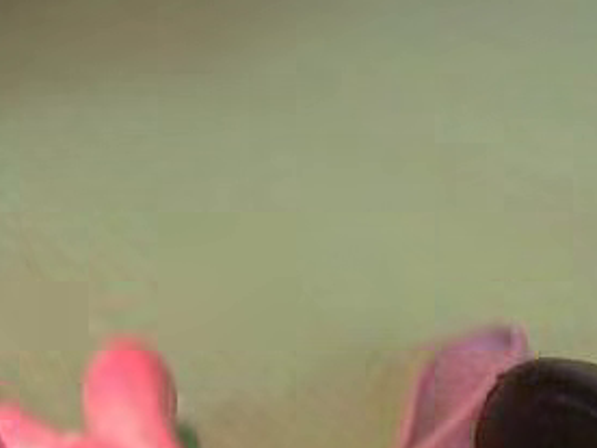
From the camera's viewpoint, is the spot at pixel column 409, row 174 closer in than the spot at pixel column 355, row 338?
Answer: no
Pick the farther one: the spot at pixel column 351, row 377 or the spot at pixel column 567, row 206. Tell me briefly.
Answer: My answer is the spot at pixel column 567, row 206.
Need the closer of the spot at pixel column 461, row 252 and the spot at pixel column 457, row 33 to the camera. Tell me briefly.
Answer: That would be the spot at pixel column 461, row 252.
What's the depth to the spot at pixel column 342, row 16? (in millimetres) Tell me briefly.
Answer: 281 millimetres or so.
What's the length of the vector from the spot at pixel column 355, row 338 to the spot at pixel column 351, row 377? (in millimetres) Tell me briefly.
Answer: The distance is about 10 millimetres.
How far are the spot at pixel column 461, row 252 and the spot at pixel column 342, row 16 from each other? (in millimetres) Tell me briefly.
Answer: Looks like 129 millimetres.
